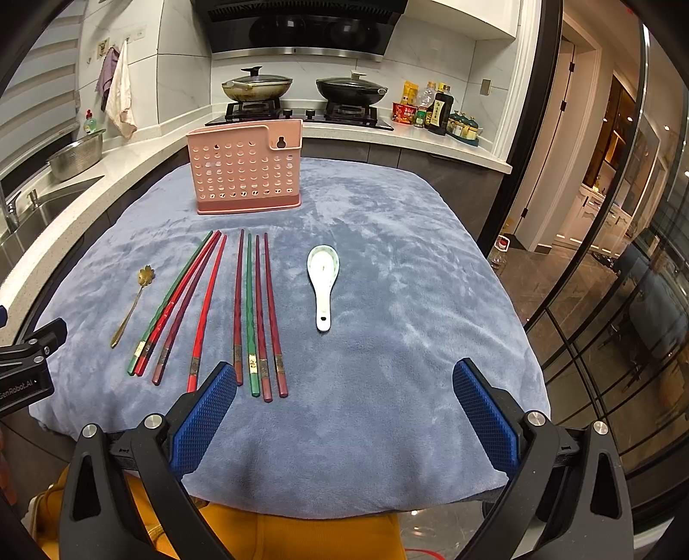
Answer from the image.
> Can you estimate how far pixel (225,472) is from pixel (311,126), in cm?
Estimated: 97.5cm.
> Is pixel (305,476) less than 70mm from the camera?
no
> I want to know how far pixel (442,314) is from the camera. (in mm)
Maybe 290mm.
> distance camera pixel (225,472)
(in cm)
Roughly 15.0cm.
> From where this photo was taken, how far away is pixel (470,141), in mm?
It's about 1079mm away.
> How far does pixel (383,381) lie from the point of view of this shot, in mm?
Maybe 226mm.
